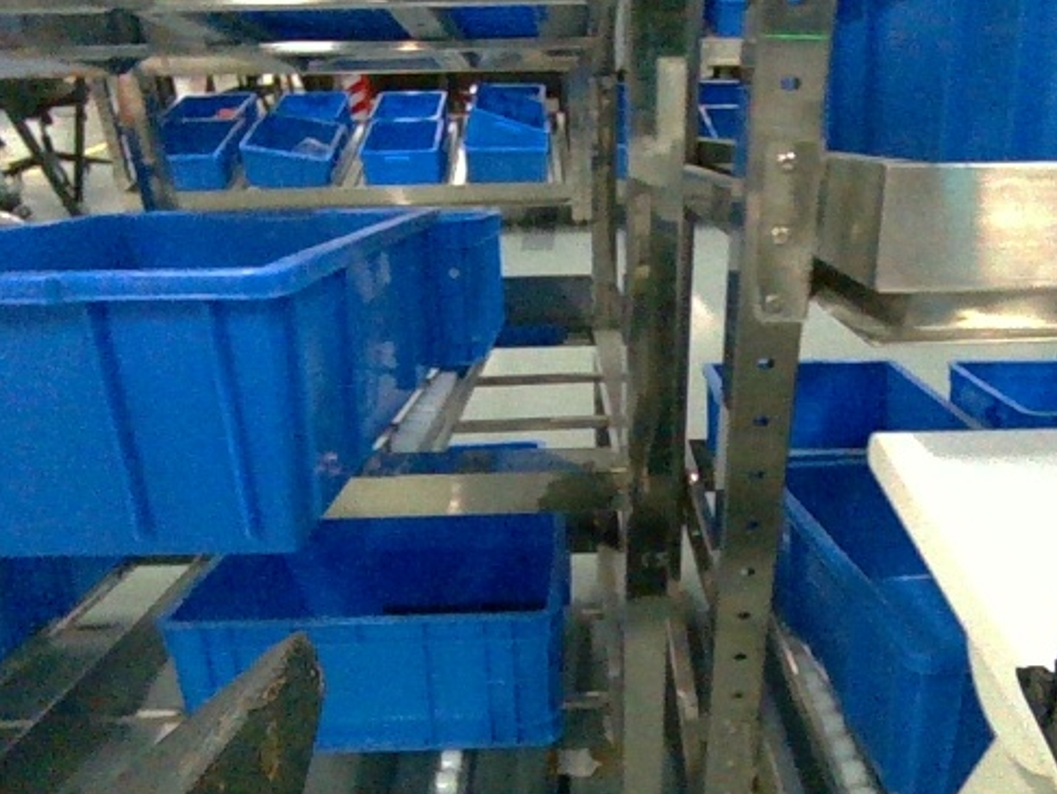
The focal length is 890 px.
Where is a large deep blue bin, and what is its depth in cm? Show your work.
Position in the image: (396, 649)
Opposite edges: (168, 642), (562, 629)
Span in the image = √((562 - 168)² + (642 - 629)²) = 394 px
Physical span ≈ 41.1 cm
Distance = focal length × physical span / span in the image = 890 × 41.1 / 394 = 92.8 cm
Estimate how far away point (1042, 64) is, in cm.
48.3
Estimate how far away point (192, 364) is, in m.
0.47
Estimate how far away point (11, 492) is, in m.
0.50
